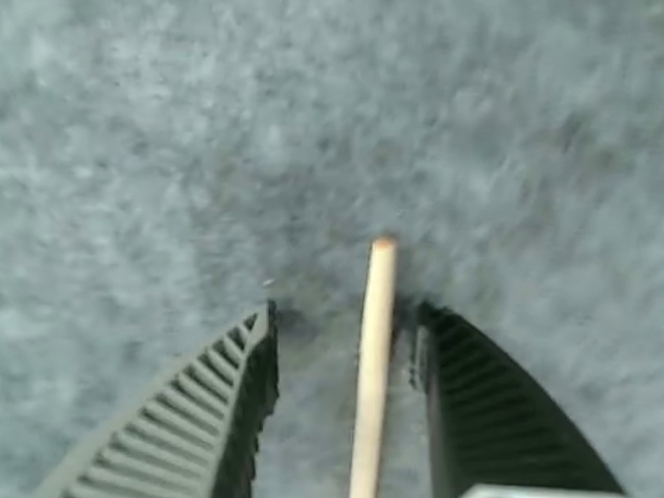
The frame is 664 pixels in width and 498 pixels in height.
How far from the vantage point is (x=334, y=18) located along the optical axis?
0.317 feet

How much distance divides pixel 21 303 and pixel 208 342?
4.0 cm

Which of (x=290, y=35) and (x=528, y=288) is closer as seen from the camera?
(x=290, y=35)

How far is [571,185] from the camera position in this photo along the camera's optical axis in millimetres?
111

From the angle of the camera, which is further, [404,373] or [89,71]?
[404,373]

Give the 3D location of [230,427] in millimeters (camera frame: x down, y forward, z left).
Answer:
(26, 93, 15)

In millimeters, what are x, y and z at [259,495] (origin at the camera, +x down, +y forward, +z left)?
(56, 145, 16)

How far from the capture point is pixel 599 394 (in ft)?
0.441

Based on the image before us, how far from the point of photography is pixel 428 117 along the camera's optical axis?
0.105 meters

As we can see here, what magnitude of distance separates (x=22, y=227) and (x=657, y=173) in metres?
0.113

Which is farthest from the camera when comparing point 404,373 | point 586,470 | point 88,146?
point 404,373

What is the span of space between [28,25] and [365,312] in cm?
7.5

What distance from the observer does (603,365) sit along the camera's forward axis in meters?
0.130

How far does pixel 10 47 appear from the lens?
9.8 centimetres

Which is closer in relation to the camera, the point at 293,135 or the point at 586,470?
the point at 586,470

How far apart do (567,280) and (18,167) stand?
3.98 inches

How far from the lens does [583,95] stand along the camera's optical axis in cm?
10.4

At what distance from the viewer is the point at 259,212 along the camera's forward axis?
11.2 centimetres

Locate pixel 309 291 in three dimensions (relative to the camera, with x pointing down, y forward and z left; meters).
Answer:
(0.008, 0.120, 0.004)

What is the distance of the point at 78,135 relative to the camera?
0.343 feet

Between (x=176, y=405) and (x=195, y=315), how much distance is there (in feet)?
0.089

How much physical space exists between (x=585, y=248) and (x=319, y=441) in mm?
68

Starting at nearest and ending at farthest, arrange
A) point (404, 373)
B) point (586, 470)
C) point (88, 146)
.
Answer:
point (586, 470)
point (88, 146)
point (404, 373)
